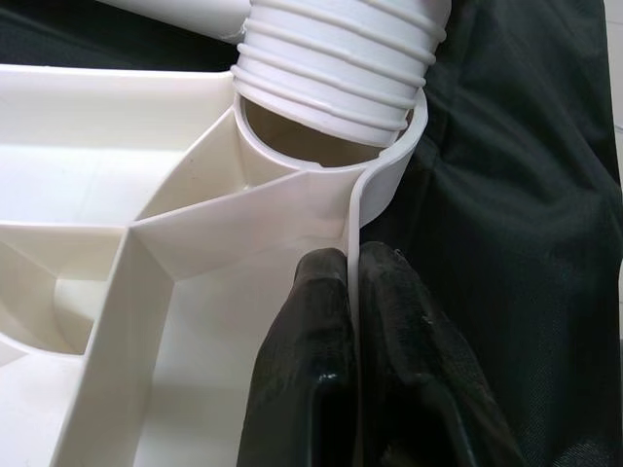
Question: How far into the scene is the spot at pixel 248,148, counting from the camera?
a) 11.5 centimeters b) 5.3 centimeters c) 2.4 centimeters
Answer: a)

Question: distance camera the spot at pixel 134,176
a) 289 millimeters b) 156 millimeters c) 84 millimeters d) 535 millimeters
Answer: b)

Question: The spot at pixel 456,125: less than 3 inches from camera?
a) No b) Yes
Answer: a)

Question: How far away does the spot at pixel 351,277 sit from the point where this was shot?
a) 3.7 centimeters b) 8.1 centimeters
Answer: b)

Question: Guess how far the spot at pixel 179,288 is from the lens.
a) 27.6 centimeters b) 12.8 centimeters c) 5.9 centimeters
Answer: b)

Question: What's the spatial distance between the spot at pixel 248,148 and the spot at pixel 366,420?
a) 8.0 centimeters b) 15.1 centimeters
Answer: a)

